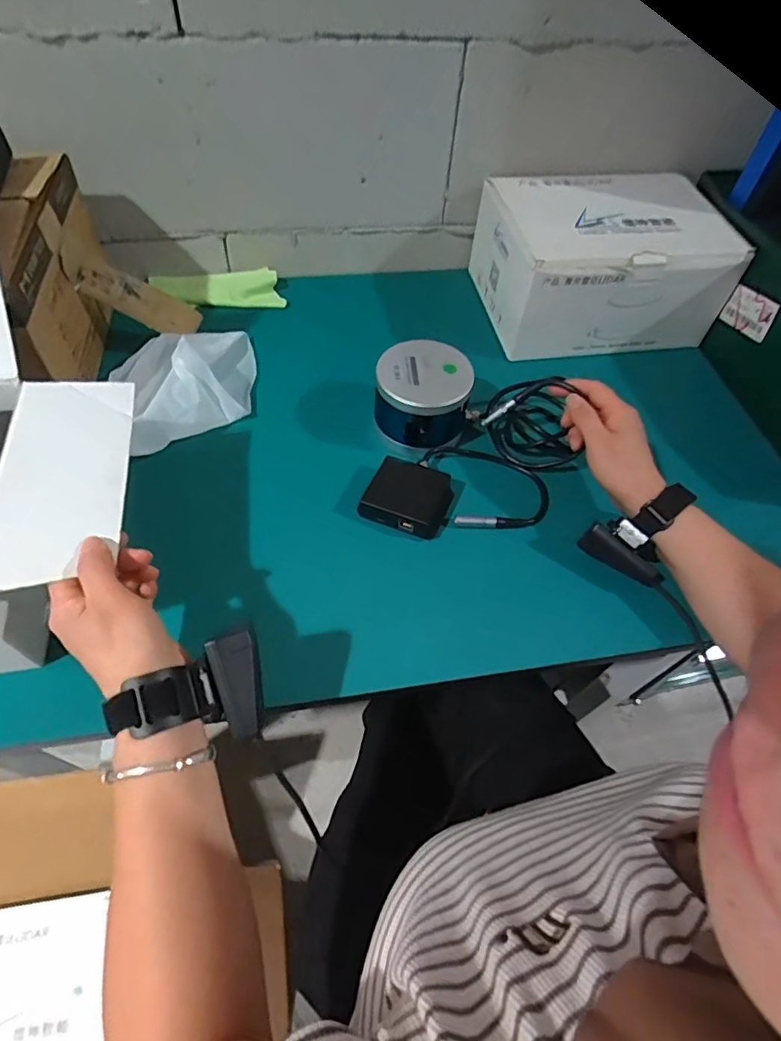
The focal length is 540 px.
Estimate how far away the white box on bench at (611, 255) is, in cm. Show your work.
Edge pixels: (468, 265), (752, 258)
Physical span ≈ 37.0 cm
Span in the image = √((752 - 468)² + (265 - 258)²) = 284 px
Depth = focal length · physical span / span in the image = 540 · 37.0 / 284 = 70.4 cm
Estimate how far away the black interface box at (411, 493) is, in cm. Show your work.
Edge pixels: (366, 489), (447, 519)
Physical span ≈ 8.7 cm
Span in the image = √((447 - 366)² + (519 - 489)²) = 86 px
Depth = focal length · physical span / span in the image = 540 · 8.7 / 86 = 54.6 cm
